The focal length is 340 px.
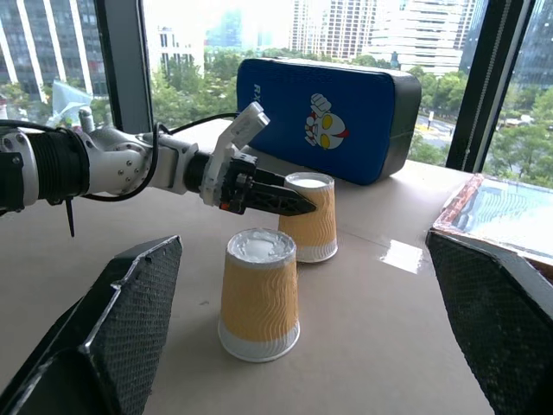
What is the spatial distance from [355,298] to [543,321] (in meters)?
0.283

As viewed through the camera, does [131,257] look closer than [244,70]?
Yes

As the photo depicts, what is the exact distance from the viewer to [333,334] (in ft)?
0.953

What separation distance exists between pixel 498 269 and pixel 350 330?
242 millimetres

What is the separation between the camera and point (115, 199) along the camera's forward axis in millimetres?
361

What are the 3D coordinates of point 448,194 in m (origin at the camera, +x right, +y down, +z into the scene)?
(0.291, -0.025, 0.560)

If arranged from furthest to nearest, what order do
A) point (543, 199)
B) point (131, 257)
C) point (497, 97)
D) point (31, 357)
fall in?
point (497, 97) > point (543, 199) > point (131, 257) > point (31, 357)

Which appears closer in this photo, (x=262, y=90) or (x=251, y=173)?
(x=251, y=173)

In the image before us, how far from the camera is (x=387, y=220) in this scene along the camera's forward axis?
48.3 cm

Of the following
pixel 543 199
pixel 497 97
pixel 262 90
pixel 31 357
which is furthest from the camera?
pixel 497 97

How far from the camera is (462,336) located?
0.276ft

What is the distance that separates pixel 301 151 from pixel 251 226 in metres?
0.271

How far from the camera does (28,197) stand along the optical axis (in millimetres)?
283

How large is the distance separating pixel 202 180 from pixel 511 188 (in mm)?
509

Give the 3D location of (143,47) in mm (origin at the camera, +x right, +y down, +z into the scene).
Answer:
(-595, -747, 1549)

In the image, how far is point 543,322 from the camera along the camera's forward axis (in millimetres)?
61

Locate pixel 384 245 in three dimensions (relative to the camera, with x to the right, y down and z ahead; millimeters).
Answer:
(139, 44, 423)

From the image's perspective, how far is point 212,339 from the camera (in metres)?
0.282

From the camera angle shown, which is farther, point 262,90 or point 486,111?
point 486,111

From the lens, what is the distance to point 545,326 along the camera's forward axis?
60 mm

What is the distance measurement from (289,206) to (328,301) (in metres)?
0.105

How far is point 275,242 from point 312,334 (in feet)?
0.291

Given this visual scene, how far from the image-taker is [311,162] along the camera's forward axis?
2.172 feet
